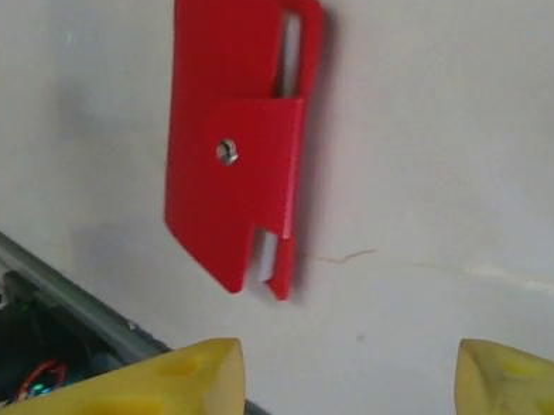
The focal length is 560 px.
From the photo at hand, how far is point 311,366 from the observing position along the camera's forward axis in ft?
0.691

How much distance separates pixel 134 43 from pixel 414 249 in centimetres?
18.3

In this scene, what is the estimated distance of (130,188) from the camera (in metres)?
0.308

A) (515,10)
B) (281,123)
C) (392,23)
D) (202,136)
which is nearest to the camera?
(515,10)

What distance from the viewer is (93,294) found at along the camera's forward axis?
1.257 feet

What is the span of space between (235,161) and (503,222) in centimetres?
9.6

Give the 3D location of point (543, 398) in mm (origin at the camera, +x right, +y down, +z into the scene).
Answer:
(34, 25, 70)

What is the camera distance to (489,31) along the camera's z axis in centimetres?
12.7

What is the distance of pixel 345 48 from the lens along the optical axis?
16.6 centimetres

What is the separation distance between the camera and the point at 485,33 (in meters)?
0.129

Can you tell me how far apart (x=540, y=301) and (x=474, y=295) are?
19 mm

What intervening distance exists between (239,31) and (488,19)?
84mm

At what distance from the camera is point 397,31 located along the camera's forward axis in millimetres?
149

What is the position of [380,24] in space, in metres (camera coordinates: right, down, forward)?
(0.030, -0.052, 0.153)

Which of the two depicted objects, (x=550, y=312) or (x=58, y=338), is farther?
(x=58, y=338)

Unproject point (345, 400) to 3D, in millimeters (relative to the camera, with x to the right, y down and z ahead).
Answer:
(25, 68, 199)

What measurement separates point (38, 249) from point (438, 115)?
399 millimetres

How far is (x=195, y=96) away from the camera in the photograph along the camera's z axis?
212 mm

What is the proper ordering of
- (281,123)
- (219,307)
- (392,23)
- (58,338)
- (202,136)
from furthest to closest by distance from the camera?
1. (58,338)
2. (219,307)
3. (202,136)
4. (281,123)
5. (392,23)

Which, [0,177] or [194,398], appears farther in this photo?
[0,177]

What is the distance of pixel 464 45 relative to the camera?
0.439 feet

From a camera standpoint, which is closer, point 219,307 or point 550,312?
point 550,312
